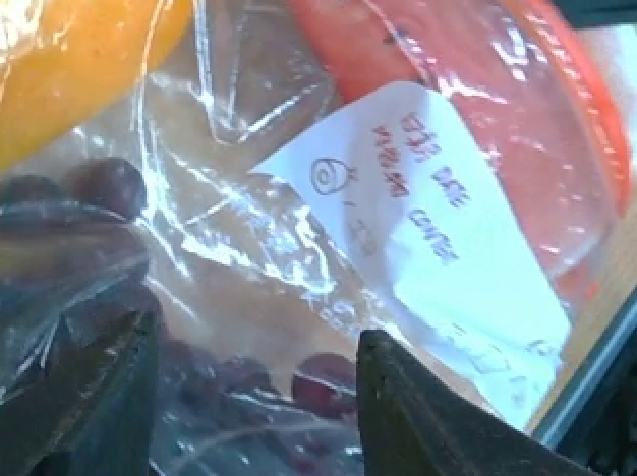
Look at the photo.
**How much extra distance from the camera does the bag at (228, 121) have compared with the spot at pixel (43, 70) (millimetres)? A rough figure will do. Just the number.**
39

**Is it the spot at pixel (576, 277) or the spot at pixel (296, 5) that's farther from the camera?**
spot at pixel (576, 277)

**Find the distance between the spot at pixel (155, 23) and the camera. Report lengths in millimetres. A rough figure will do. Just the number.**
175

